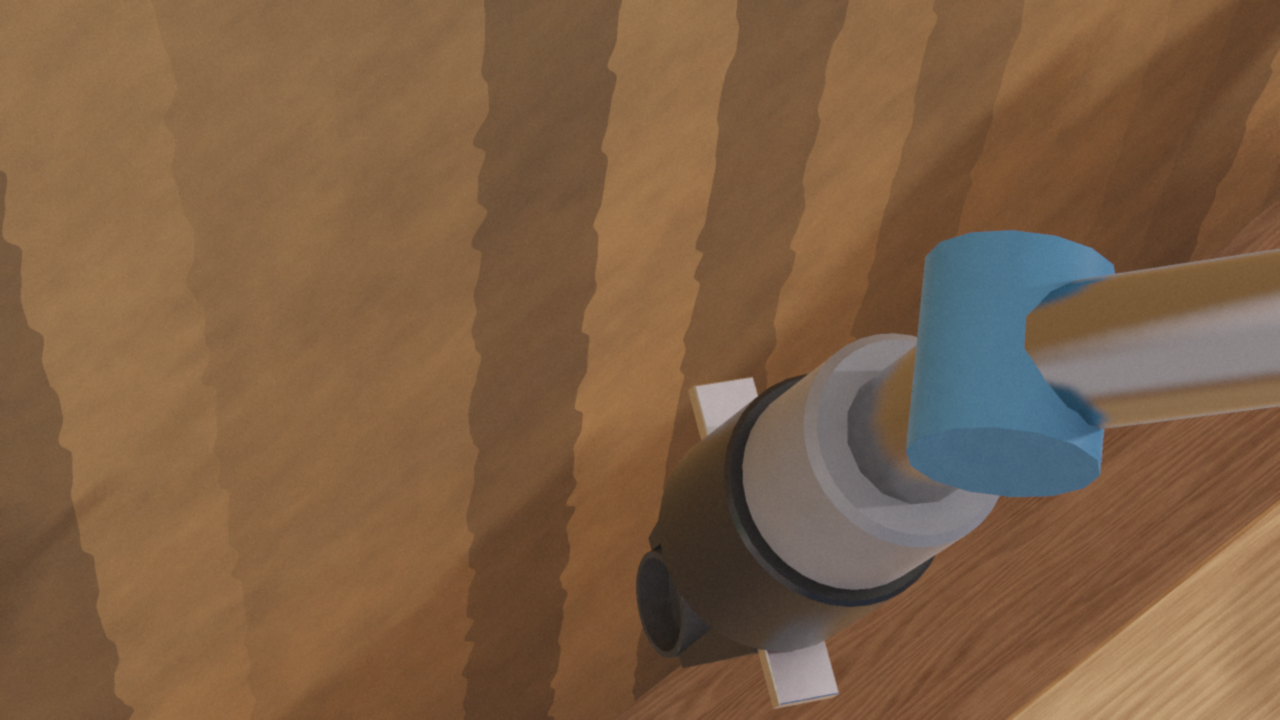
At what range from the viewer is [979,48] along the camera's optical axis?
1.74 m

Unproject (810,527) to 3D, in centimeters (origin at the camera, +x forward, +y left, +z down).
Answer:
(128.3, -5.2, 5.1)

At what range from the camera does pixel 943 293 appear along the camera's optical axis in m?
1.21

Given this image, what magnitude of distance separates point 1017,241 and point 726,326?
2.025 ft

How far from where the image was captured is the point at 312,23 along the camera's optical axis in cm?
123.2

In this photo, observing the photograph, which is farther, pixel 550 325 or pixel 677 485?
pixel 550 325

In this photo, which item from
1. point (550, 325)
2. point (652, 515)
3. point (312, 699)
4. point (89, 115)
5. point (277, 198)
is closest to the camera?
point (89, 115)

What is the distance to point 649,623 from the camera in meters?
1.46

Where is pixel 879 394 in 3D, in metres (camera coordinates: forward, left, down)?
(1.252, -0.072, 0.010)

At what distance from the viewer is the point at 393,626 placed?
1.83 metres

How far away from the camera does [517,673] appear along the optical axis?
2.06m

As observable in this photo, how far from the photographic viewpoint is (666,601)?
4.800 feet

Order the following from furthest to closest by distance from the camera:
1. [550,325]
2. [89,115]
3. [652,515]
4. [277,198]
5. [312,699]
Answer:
[652,515] → [312,699] → [550,325] → [277,198] → [89,115]

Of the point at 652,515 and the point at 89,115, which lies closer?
the point at 89,115

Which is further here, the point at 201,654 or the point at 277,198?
the point at 201,654

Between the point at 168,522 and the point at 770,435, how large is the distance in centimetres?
29.8

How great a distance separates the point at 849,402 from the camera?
4.182 feet

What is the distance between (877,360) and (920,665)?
1047 millimetres

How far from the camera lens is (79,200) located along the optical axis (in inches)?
47.93

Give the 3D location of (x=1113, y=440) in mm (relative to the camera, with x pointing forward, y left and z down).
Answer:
(2366, -268, 46)

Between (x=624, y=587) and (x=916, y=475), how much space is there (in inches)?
32.53

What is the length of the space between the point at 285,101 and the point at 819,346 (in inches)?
28.29

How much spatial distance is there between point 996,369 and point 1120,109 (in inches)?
32.44
